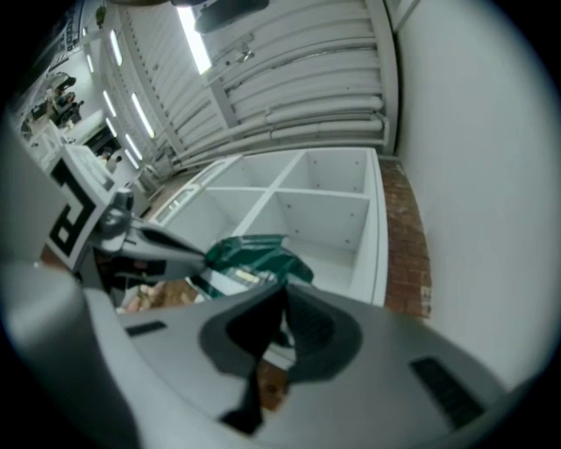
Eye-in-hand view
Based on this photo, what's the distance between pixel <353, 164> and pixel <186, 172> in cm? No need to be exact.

362 centimetres

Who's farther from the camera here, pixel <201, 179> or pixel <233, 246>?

Pixel <201, 179>

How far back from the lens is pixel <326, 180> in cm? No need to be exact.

61 centimetres

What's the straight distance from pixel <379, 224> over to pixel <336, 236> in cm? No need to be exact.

20 centimetres

